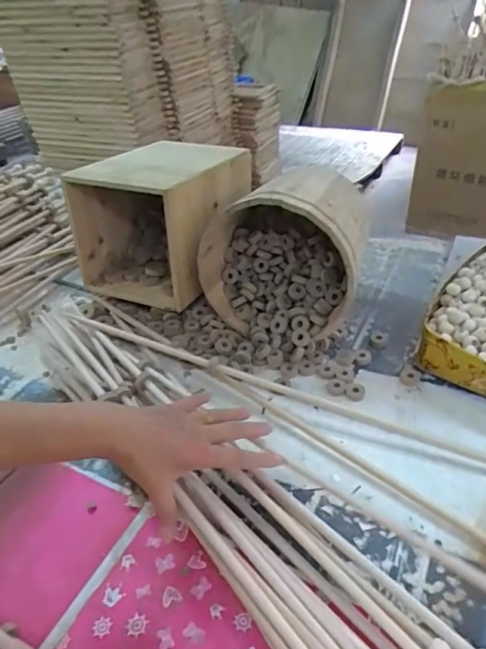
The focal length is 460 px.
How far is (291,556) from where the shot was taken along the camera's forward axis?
17.81 inches

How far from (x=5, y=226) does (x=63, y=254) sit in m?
0.141

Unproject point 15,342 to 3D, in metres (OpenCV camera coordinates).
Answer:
(-0.375, 0.030, 0.762)

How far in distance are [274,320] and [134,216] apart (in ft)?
1.187

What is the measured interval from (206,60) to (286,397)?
1.234 meters

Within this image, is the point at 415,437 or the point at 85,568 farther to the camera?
the point at 415,437

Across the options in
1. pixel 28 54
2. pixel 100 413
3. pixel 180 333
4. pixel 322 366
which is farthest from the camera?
pixel 28 54

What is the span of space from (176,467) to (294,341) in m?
0.285

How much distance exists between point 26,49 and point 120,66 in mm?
286

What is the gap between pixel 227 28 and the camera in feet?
4.829

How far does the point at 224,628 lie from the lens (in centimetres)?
41.0

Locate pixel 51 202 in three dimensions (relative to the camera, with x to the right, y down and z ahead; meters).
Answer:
(-0.429, -0.271, 1.030)

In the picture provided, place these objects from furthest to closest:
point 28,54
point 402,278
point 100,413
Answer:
point 28,54, point 402,278, point 100,413

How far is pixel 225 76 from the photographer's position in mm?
1634

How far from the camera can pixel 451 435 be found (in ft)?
1.825

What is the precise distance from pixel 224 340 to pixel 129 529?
29.7 cm

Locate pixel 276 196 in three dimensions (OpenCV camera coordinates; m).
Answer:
(0.043, -0.164, 0.594)

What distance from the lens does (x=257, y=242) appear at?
71.8 cm

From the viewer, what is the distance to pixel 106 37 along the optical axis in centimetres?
116.7

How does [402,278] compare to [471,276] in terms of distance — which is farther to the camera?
[402,278]

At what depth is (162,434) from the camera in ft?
1.442

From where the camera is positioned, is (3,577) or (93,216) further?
(93,216)

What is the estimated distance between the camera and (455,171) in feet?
6.244
